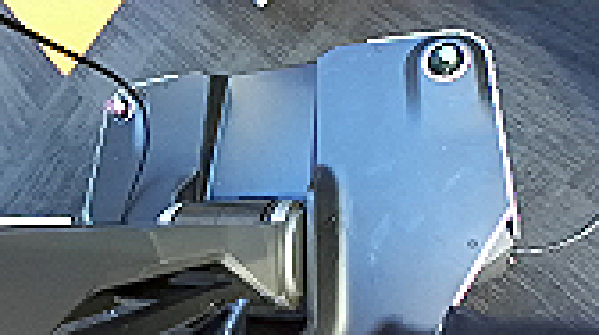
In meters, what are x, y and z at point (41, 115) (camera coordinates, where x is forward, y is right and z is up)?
(1.066, -0.863, 0.188)

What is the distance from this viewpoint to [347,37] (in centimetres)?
75.0

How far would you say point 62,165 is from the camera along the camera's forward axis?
1012 mm

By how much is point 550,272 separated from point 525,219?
10.3 centimetres

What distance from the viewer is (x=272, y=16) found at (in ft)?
2.694

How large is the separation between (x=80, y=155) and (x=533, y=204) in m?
1.211

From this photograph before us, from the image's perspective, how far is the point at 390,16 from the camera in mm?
723

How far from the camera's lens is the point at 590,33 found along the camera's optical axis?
1.956 feet

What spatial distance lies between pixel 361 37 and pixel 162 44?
1.935 feet

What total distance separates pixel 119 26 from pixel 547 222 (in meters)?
1.243

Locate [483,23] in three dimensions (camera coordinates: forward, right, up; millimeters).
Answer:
(658, 409, 313)

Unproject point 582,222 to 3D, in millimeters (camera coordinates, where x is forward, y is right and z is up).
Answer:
(566, 535, -96)

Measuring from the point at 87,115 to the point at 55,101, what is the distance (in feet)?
0.545

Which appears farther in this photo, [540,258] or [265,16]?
[265,16]

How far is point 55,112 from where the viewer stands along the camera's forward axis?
1.044 m

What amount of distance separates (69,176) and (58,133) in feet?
0.517

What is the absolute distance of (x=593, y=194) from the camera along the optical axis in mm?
565

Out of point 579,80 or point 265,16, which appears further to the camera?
point 265,16

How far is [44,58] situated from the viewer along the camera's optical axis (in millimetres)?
1079

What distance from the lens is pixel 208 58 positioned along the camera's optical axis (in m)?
0.869

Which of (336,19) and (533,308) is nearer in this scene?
(533,308)
